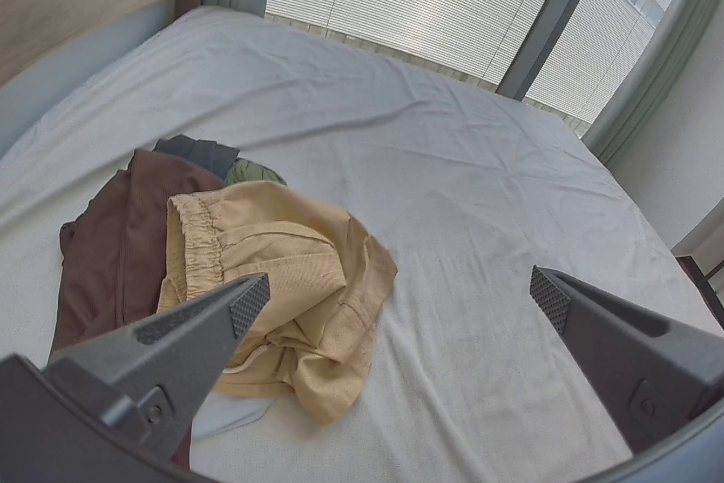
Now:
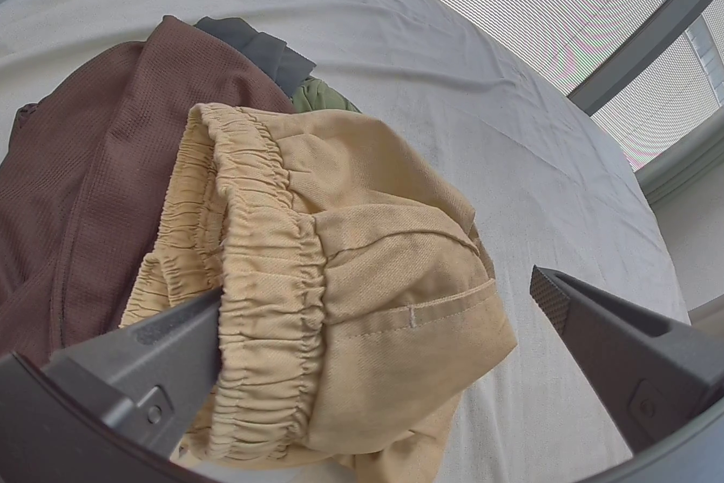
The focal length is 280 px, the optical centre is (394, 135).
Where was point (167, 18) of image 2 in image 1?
[136, 151]
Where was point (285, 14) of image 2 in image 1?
[215, 112]
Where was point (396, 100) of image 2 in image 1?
[308, 153]
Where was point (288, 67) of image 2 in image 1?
[219, 159]
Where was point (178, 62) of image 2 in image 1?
[153, 177]
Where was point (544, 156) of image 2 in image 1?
[456, 156]
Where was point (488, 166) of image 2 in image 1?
[394, 181]
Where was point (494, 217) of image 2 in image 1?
[401, 219]
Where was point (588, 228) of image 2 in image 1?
[509, 204]
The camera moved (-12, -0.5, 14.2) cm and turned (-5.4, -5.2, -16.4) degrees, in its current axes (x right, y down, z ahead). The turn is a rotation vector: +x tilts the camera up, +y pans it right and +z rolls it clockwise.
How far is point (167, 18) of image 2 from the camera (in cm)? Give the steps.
In image 1: (136, 151)
Lens distortion: too large to triangulate
Depth ≈ 18.8 cm
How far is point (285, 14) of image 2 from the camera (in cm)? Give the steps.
In image 1: (215, 112)
Lens distortion: too large to triangulate
Depth ≈ 39.8 cm
